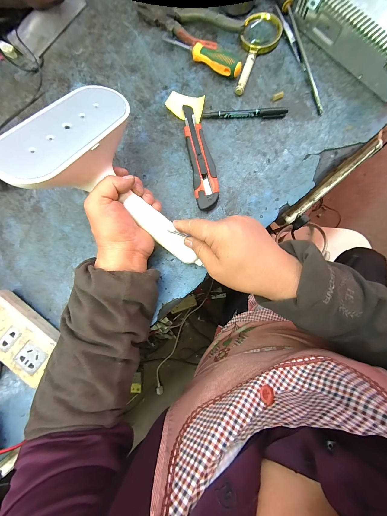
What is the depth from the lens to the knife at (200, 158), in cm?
33.9
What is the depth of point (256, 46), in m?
0.340
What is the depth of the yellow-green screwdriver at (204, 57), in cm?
35.0
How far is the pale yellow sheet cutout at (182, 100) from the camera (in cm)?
34.9
